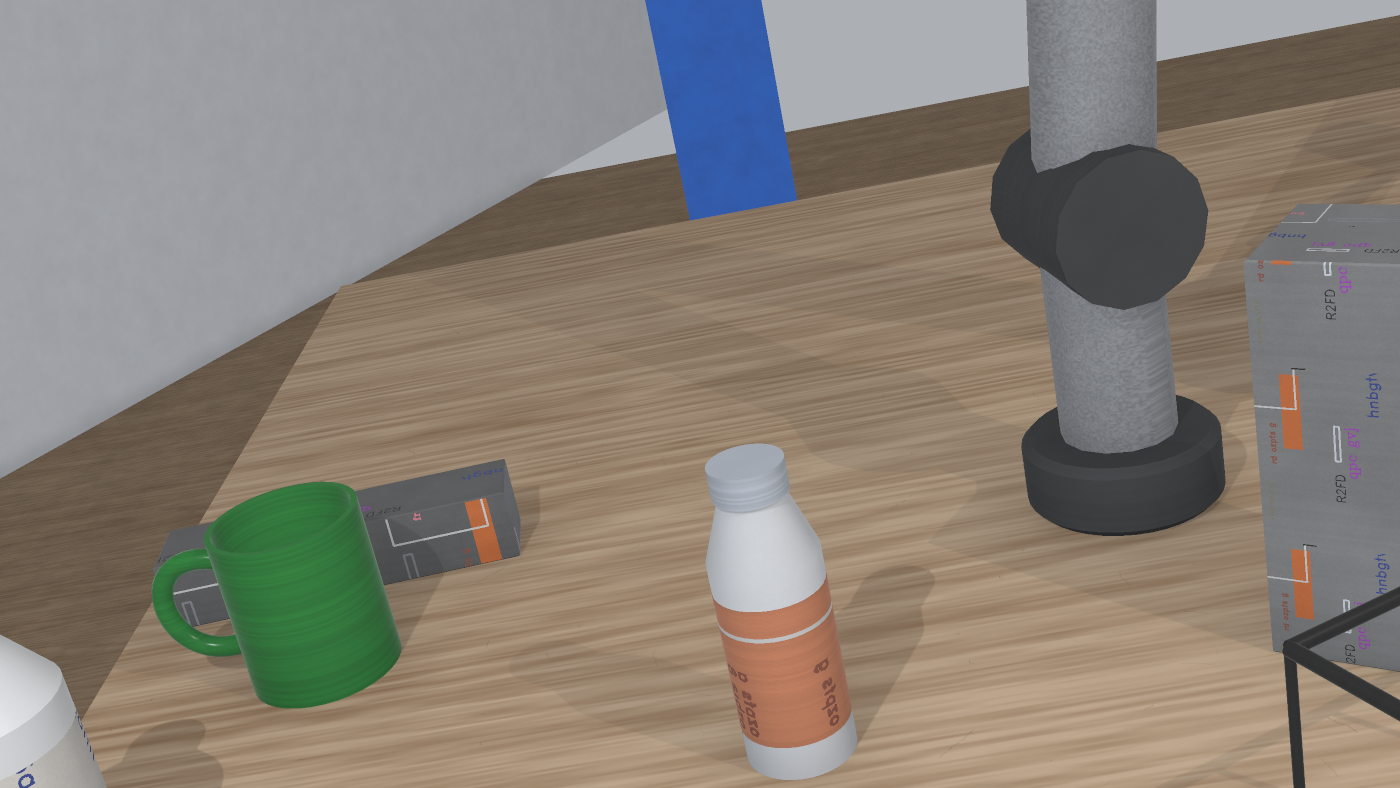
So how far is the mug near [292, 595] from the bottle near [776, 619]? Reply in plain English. That's roughly 0.247 meters.
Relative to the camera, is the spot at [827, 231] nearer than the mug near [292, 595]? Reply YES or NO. NO
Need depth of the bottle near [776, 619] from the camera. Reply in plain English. Estimated at 0.634 meters.
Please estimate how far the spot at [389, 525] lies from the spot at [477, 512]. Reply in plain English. 0.045 meters
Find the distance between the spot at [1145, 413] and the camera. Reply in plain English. Looks like 0.779 meters.
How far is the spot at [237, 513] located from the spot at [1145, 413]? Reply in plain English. That's roughly 0.426 meters.
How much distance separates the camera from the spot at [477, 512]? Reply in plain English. The camera is 0.875 meters from the spot at [477, 512].
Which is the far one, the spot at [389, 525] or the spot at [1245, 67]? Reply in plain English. The spot at [1245, 67] is more distant.
